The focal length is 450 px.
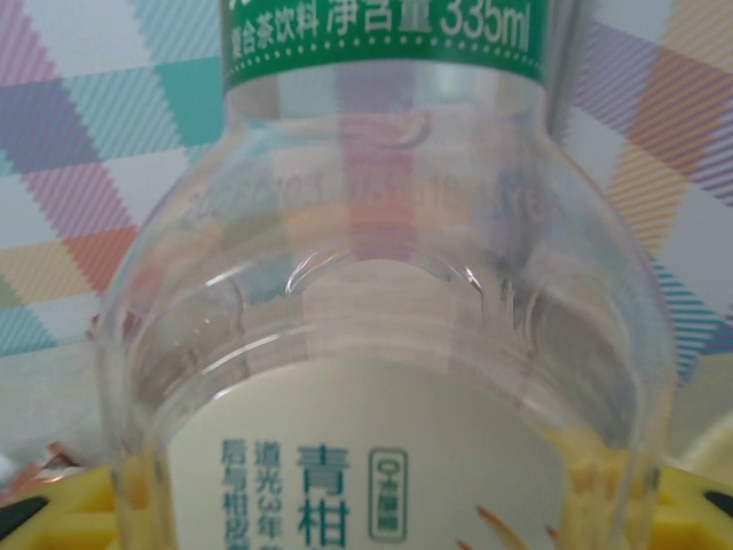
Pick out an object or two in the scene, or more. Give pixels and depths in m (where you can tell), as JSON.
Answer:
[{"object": "checked wall", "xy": [69, 138], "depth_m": 0.464}, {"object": "green-label bottle", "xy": [378, 344]}]

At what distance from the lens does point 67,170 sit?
48.4 centimetres

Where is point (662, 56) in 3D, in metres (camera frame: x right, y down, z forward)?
(0.264, -0.193, 0.390)

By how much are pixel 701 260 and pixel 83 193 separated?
63.0 cm

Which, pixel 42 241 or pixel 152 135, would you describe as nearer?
pixel 152 135

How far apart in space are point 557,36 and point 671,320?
0.316 m

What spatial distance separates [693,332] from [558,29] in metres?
0.334

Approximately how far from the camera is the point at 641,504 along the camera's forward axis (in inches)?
2.32

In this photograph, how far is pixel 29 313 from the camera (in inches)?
23.37

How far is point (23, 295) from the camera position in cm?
57.4

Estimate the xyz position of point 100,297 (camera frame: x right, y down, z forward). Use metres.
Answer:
(-0.351, 0.028, 0.601)

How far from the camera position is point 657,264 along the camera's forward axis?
44.4cm

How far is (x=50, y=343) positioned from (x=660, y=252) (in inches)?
30.31

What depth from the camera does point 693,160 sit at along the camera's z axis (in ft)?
1.251

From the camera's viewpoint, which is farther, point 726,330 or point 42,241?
point 42,241

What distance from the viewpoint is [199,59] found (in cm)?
44.2

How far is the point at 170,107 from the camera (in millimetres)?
465
